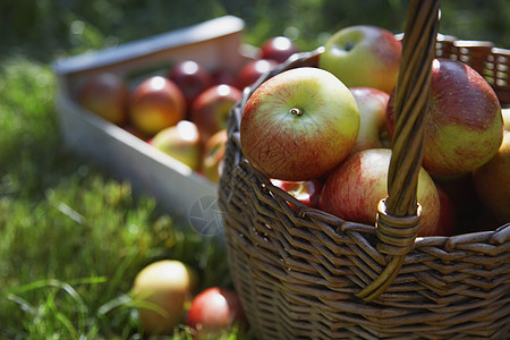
Please work out how wide the red apple @ 458,120 is. [m]
0.077
How far does the red apple @ 458,120 sit from the yellow apple @ 162,295? [m]
0.287
In the real world, how wide is the green apple @ 299,125? [m]
0.081
Edge to edge, how wide is the yellow apple @ 162,295? [m]
0.064
